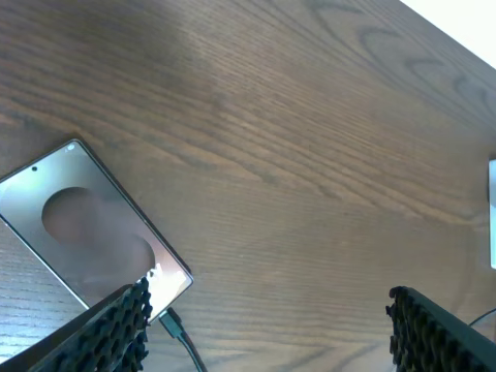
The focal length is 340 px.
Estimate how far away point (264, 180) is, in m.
0.38
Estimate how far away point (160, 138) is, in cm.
32.3
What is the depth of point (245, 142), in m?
0.37
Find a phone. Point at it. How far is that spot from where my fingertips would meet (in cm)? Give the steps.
Where the fingertips would meet: at (275, 305), depth ≈ 9.5 cm
Phone: at (61, 202), depth ≈ 26.8 cm
Forward = object depth − fingertip depth = 26.8 − 9.5 = 17.3 cm
Right of the fingertips ≈ -17.3 cm
Down from the fingertips ≈ -2.1 cm
Straight-line distance = √(forward² + right² + down²) = √(17.3² + (-17.3)² + (-2.1)²) = 24.6 cm
